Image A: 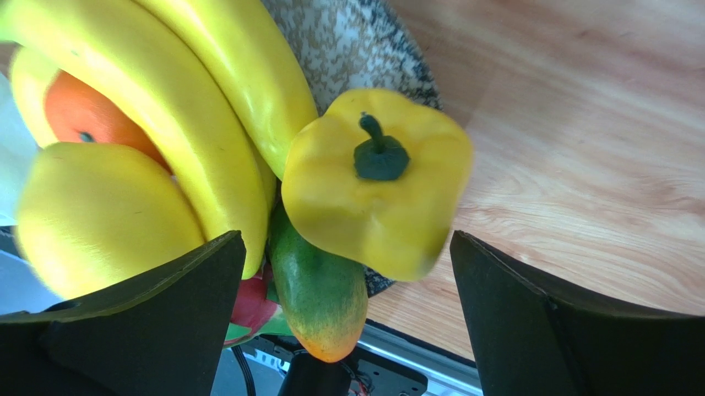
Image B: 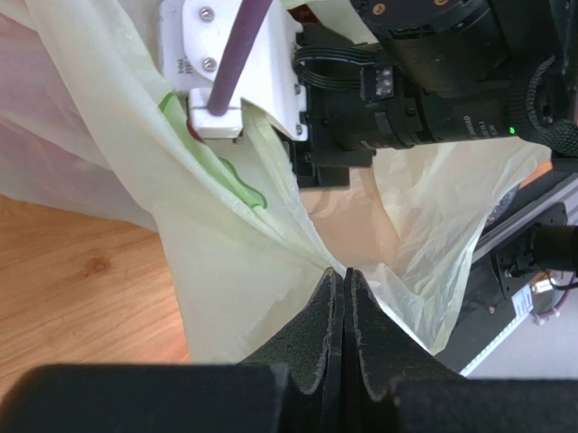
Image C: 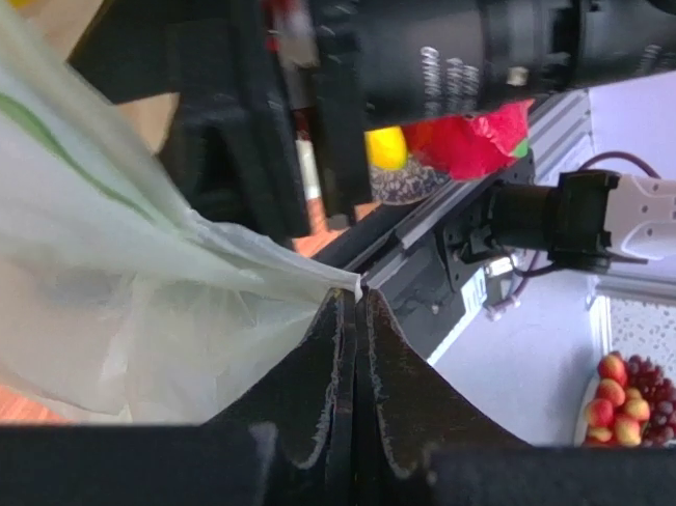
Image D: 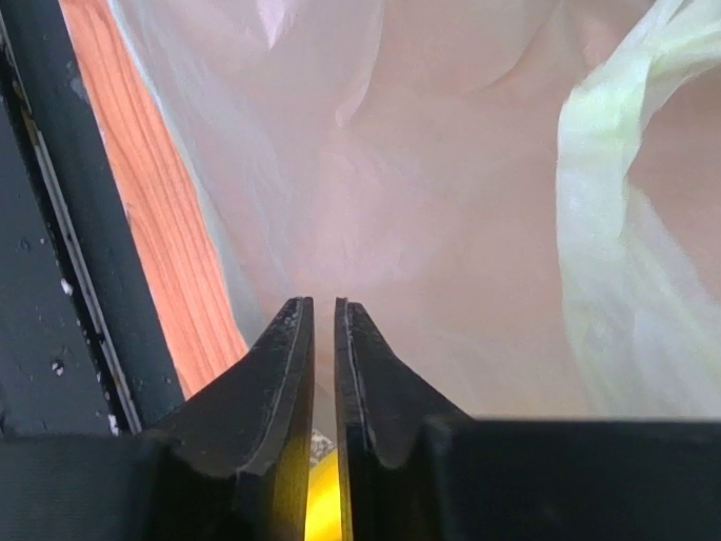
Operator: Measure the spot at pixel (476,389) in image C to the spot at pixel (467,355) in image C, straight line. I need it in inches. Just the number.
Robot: 1.9
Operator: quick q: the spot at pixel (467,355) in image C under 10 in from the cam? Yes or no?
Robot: no
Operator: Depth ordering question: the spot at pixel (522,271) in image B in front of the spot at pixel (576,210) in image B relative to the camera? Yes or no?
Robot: yes
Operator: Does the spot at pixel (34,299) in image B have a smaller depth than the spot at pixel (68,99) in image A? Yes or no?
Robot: no
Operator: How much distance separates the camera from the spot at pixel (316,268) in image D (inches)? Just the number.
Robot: 10.1
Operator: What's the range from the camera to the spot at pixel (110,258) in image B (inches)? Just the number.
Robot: 12.7
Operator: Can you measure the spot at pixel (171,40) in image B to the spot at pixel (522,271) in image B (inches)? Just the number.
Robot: 21.3
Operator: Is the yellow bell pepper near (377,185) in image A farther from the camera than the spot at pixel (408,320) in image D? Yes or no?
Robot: no
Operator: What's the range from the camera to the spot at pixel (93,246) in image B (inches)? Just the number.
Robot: 12.5
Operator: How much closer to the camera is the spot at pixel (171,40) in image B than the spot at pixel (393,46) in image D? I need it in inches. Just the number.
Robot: 2.5
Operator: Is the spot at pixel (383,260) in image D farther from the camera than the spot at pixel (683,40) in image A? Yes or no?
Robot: yes
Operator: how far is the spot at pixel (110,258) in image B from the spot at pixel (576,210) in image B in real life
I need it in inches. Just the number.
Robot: 27.1
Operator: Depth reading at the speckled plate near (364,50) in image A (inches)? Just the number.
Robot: 6.3
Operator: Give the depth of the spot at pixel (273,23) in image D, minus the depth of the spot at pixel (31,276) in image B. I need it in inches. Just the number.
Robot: -2.4
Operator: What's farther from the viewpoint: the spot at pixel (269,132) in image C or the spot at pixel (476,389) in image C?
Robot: spot at pixel (476,389) in image C
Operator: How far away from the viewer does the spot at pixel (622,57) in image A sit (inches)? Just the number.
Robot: 5.8
